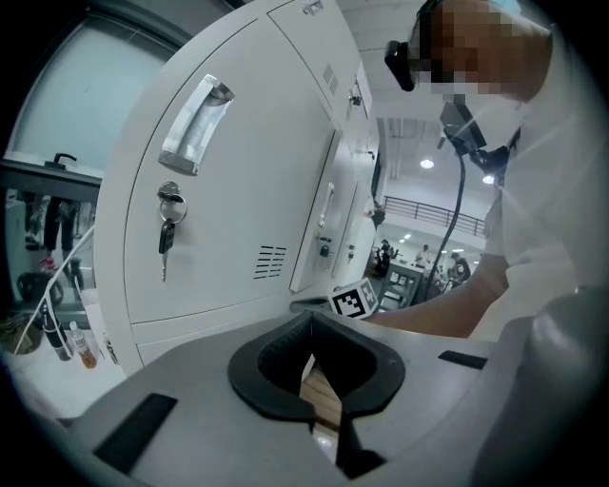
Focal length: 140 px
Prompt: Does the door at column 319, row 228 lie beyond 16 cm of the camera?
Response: yep

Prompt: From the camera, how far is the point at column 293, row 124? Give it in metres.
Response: 0.201 m

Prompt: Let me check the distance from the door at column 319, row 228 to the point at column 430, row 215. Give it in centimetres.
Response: 659.5 cm

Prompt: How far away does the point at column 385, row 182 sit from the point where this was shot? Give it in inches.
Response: 202.0 in

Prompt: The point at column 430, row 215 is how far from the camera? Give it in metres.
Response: 4.686 m

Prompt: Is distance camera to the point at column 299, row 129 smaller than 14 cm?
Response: nope

